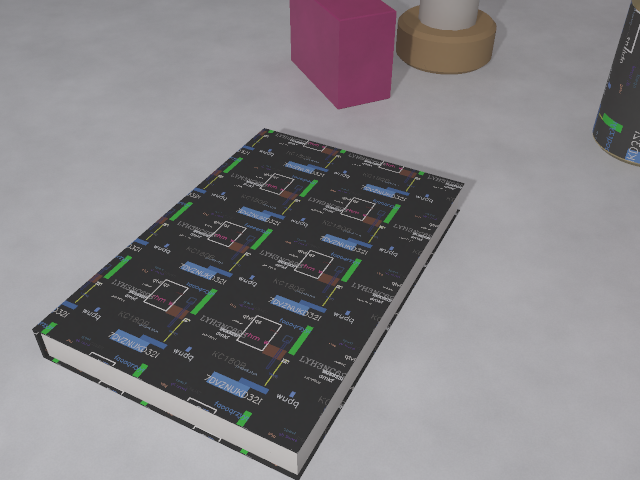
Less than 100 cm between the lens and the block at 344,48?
yep
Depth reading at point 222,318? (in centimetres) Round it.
34
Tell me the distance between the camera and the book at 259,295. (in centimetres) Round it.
35
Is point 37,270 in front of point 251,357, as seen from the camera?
nope
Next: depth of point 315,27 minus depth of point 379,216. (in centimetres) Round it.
14
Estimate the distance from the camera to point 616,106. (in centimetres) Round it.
47
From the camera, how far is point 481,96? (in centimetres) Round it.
57
